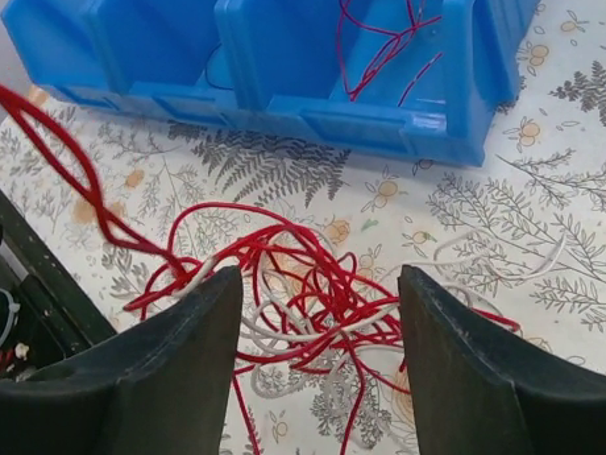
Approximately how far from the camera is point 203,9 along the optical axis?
468mm

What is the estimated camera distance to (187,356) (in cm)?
9.0

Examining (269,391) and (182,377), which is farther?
(269,391)

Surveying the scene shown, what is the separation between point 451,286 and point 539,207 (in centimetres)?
6.7

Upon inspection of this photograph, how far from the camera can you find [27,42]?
0.498 m

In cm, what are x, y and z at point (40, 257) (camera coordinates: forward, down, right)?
(49.8, 2.8, -24.8)

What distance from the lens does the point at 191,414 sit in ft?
0.305

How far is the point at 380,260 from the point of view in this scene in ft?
1.050

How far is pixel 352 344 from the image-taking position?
0.305 meters

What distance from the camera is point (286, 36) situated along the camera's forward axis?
1.109 feet

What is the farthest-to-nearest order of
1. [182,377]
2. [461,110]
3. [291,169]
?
1. [291,169]
2. [461,110]
3. [182,377]

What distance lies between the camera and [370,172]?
35.0 cm

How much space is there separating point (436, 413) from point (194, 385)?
45 mm

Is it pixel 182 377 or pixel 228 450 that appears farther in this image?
pixel 228 450

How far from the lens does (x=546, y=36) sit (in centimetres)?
32.7

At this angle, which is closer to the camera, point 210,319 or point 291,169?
point 210,319

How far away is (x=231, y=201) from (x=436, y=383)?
1.050ft

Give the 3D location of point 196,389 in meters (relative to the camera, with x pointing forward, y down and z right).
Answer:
(0.095, 0.029, -0.019)

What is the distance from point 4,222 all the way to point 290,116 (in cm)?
38.5

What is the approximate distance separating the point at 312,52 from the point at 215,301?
287 millimetres

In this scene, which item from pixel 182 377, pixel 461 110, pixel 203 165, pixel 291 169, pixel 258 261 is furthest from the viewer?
pixel 203 165

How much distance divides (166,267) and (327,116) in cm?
18.0

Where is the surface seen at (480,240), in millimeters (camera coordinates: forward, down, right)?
(294, 8, 102)
